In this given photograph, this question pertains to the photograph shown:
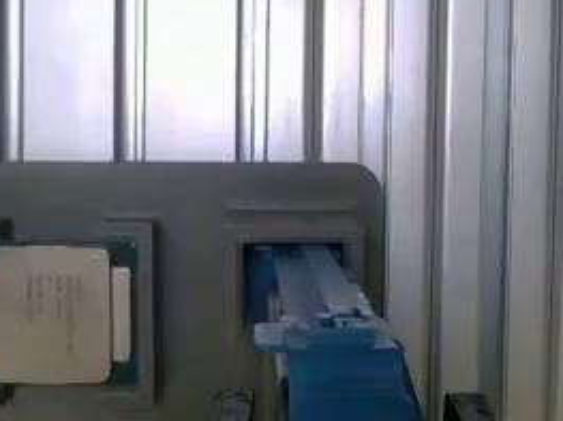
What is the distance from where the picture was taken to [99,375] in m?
0.257

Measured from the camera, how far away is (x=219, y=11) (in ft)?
0.878

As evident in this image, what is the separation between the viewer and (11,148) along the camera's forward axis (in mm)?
271

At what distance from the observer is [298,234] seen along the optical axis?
0.238m

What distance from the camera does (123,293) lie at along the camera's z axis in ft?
0.837

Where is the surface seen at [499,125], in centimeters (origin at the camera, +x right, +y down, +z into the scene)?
(7.1, -2.8, 27.3)

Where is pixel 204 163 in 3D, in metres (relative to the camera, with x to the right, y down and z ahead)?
(-0.024, -0.015, 0.265)

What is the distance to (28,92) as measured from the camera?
269mm

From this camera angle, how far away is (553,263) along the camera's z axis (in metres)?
0.277

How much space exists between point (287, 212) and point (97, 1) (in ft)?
0.300

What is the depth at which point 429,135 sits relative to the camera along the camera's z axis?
0.893 feet

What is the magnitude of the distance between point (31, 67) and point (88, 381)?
0.329 feet

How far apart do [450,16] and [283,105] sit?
6.1 cm

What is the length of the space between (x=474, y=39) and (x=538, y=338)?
0.100m

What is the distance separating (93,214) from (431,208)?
108 millimetres

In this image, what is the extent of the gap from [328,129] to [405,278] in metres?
0.055

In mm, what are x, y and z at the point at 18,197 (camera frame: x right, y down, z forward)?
(-82, -4, 264)

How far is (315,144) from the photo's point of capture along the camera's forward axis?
27.2 cm
